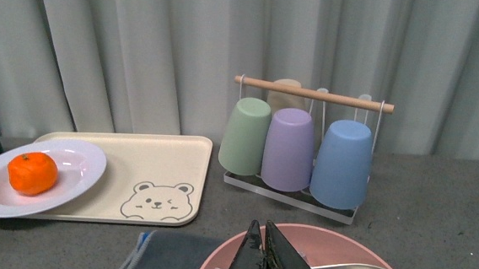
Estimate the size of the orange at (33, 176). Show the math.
Actual span: about 7.2 cm
Endpoints: (29, 152), (36, 194)
Apparent span = sqrt((36 - 29)^2 + (194 - 152)^2) = 43 px
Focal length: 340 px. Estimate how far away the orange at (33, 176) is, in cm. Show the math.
Distance from the camera = focal length * actual span / apparent span = 340 * 7.2 / 43 = 56.9 cm
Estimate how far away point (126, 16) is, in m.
0.58
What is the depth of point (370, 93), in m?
0.65
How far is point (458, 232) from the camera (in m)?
0.50
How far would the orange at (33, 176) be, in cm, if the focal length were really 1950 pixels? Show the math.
Distance from the camera = focal length * actual span / apparent span = 1950 * 7.2 / 43 = 326.5 cm
